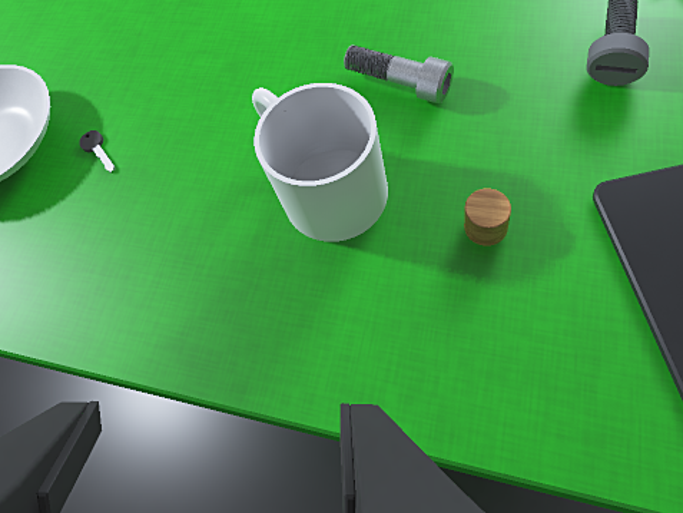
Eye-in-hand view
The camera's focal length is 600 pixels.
Could you tell me how far to the left or right the bolt located at x=404, y=72 is from the fingers? (Unit: m)
0.079 right

how much to nudge the hand left or right for the mug
(Unit: m)
0.020 right

Robot self-check: advance 0.7 metres in gripper direction; still short of the bolt located at x=619, y=45? Write 1 for yes and 0 for no.
0

If I wanted my jaws lined up with the bolt located at x=619, y=45, how far would I slide sideways? (Unit: m)
0.215 right

Homework: given the wrist camera view, must the robot's hand move up or down to point directly at the bolt located at x=404, y=72?
up

Sideways move to line up with the cylinder, please. (Unit: m)
0.120 right

Of the key located at x=93, y=145 and the spot at pixel x=556, y=325, which is nearer to your fingertips?
spot at pixel x=556, y=325

How far ahead along the tool axis is the mug from the TCP? (Unit: m) Digits only.
0.324

